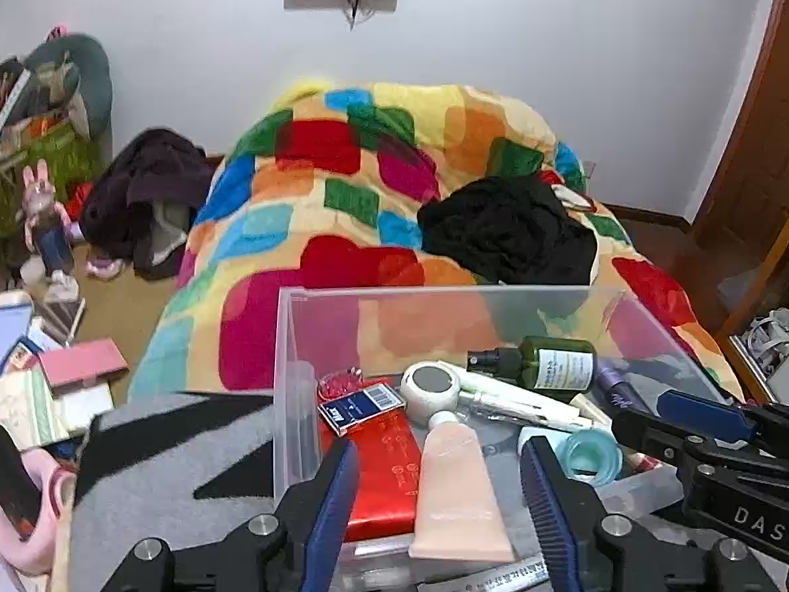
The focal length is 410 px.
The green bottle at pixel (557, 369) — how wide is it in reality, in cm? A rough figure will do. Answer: approx. 4 cm
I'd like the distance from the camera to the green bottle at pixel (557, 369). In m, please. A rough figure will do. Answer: approx. 0.27 m
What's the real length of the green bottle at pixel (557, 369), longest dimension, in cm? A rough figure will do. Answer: approx. 9 cm
